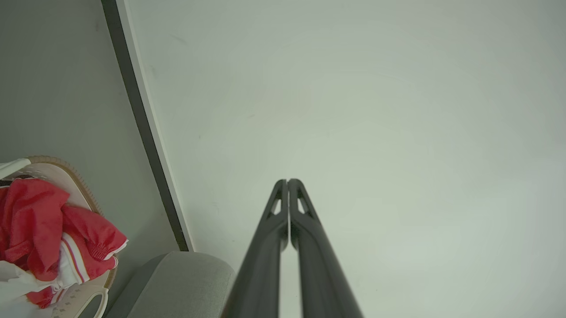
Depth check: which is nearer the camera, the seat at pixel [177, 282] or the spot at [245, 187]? The seat at pixel [177, 282].
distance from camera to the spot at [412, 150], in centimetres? 69.5 centimetres.
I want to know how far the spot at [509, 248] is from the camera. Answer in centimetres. 89.4 centimetres.
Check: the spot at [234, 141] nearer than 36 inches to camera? Yes.
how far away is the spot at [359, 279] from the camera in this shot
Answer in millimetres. 1036 millimetres.
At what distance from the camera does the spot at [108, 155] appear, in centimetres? 58.4 centimetres.
